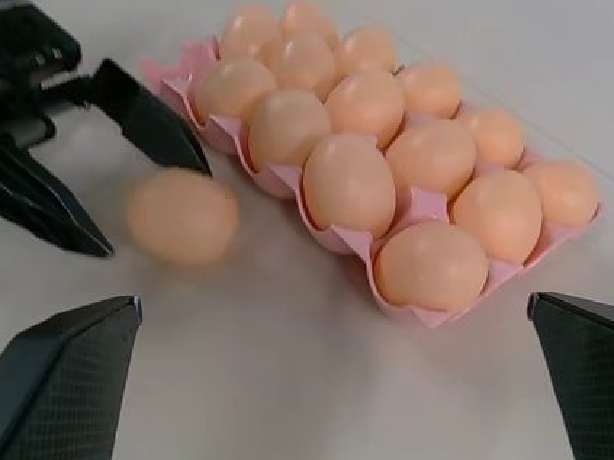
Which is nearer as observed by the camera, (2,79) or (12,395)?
(12,395)

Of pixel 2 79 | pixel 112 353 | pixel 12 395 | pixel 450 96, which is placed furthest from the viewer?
pixel 450 96

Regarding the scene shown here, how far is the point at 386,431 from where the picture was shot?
0.218m

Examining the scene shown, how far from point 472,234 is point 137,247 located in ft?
0.503

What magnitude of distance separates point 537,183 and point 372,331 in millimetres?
106

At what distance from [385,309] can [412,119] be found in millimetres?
103

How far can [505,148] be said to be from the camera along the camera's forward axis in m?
0.287

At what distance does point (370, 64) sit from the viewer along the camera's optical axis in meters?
0.329

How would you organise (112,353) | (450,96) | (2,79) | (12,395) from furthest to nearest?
(450,96) > (2,79) > (112,353) > (12,395)

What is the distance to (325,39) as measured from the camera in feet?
1.126

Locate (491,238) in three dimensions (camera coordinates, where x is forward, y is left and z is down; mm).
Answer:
(246, -79, 4)

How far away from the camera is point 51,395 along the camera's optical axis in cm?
6.6

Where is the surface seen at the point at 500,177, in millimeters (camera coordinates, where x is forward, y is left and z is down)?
(249, -83, -22)

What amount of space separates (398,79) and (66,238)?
196 millimetres

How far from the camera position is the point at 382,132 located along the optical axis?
288mm

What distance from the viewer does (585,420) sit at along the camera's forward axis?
3.23 inches

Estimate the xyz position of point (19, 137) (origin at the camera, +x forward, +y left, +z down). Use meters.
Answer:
(0.245, 0.122, -0.039)

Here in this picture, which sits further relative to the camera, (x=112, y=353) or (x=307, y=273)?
(x=307, y=273)

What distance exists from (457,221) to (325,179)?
62 mm

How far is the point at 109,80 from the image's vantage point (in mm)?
281

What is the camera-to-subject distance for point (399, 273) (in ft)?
0.737

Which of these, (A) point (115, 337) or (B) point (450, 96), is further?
(B) point (450, 96)

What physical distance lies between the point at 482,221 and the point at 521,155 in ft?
0.263
